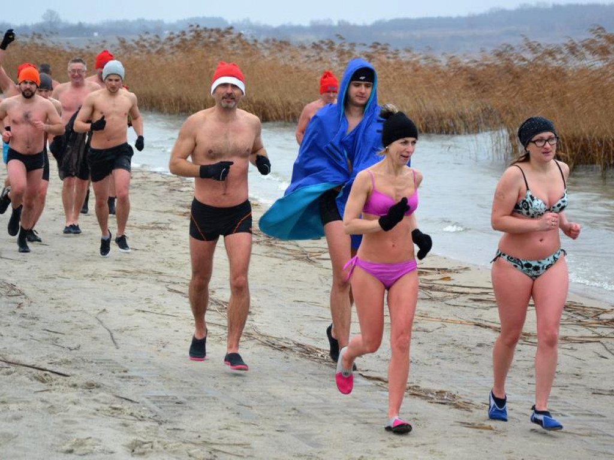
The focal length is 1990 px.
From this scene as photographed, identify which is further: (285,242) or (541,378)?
(285,242)

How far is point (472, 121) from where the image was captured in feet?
157

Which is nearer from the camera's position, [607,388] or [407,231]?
[407,231]

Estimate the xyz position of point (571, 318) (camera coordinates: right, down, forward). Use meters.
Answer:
(2.33, 0.78, 17.45)

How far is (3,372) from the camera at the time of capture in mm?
11289

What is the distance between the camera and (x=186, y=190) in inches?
1281

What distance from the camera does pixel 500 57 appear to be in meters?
46.6

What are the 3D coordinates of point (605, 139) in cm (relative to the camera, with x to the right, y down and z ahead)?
(546, -165, 3637)

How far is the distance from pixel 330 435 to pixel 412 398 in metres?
1.86

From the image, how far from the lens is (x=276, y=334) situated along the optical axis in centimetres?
1520

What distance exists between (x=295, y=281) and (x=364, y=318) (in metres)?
8.52

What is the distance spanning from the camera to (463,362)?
1448 cm

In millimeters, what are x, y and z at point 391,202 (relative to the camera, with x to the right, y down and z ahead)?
(470, -152, 11070)

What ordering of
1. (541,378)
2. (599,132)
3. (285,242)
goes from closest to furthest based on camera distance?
(541,378)
(285,242)
(599,132)

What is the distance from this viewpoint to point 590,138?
3647cm

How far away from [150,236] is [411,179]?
12482mm

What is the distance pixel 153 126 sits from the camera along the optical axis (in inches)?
2299

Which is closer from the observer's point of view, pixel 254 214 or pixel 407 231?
pixel 407 231

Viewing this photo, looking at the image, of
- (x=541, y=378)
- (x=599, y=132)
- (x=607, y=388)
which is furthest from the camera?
(x=599, y=132)

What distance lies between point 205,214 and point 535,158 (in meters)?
2.78

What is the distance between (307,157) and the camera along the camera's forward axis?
13977 millimetres

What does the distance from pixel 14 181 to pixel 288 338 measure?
21.2 ft

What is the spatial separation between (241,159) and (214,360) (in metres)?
1.39
